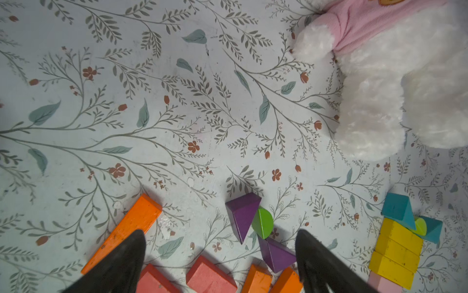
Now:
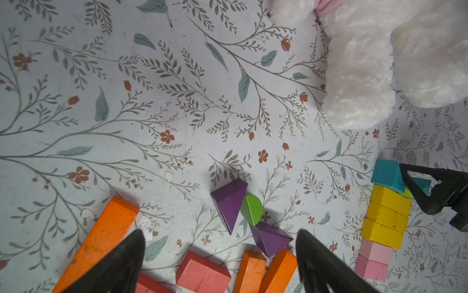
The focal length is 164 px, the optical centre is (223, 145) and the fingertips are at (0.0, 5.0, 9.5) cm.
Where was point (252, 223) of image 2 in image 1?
[262, 236]
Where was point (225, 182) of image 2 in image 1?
[239, 195]
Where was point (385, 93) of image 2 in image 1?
[395, 131]
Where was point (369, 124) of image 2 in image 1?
[378, 157]
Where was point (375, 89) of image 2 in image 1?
[385, 126]
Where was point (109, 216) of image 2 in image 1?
[138, 210]
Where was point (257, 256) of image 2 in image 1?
[263, 271]
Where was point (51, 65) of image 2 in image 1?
[110, 78]
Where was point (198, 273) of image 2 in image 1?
[207, 277]
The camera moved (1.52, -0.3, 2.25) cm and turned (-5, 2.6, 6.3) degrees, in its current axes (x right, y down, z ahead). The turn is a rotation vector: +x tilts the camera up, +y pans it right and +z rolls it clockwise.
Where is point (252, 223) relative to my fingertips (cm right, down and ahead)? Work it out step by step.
Same point in image 1: (262, 236)
Lens distortion: small
With the camera's turn undone = (262, 236) rotated by (5, -2.6, -6.3) degrees = (261, 213)
Shift in y = 213 - 223 = -10 px
Pixels from centre = 213 - 145 = 68 px
Depth = (focal length * move down - pixels from centre * move ahead) / shift = (164 * (-0.3) - 68 * 2.25) / (-10) = (-49.2 - 153) / (-10) = -202.2 / (-10) = 20.2 cm
Right of the camera ~ 3.6 cm
Down from the camera ~ 9.0 cm
From the fingertips = (right, down, depth) - fingertips = (3.6, 9.0, 20.2) - (0.0, 5.0, 9.5) = (3.6, 4.0, 10.7) cm
Between the fingers? no
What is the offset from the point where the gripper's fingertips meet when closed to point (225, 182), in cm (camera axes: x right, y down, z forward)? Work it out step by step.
Same point in image 1: (239, 195)
Lens distortion: small
With the camera's turn undone = (239, 195) rotated by (5, -2.6, -6.3) degrees = (236, 178)
Shift in x = 236 - 225 = 11 px
Pixels from centre = 236 - 223 = 13 px
Depth = (focal length * move right - pixels from centre * move ahead) / shift = (164 * 1.52 - 13 * 2.25) / 11 = (249.28 - 29.25) / 11 = 220.03 / 11 = 20.0 cm
Right of the camera ~ 0.3 cm
Down from the camera ~ 4.3 cm
From the fingertips = (right, down, depth) - fingertips = (0.3, 4.3, 20.0) - (0.0, 5.0, 9.5) = (0.3, -0.7, 10.5) cm
Between the fingers? no
